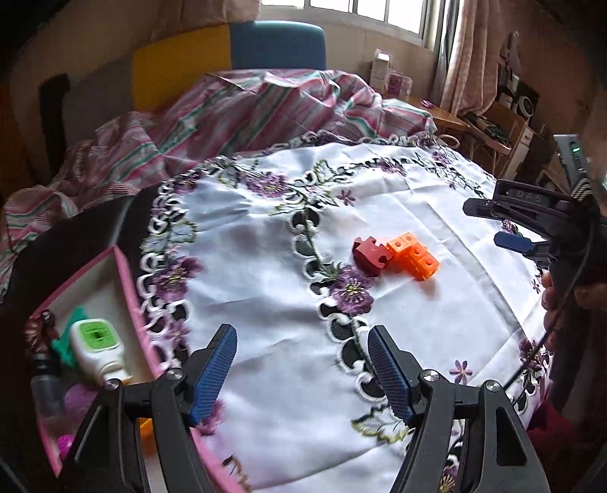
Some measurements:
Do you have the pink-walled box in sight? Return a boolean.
true
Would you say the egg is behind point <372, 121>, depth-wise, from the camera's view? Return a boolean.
not in the image
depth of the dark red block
248 mm
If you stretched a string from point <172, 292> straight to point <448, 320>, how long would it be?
297 mm
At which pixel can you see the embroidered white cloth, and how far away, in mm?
<266, 266>, 245 mm
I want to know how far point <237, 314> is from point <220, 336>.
111 mm
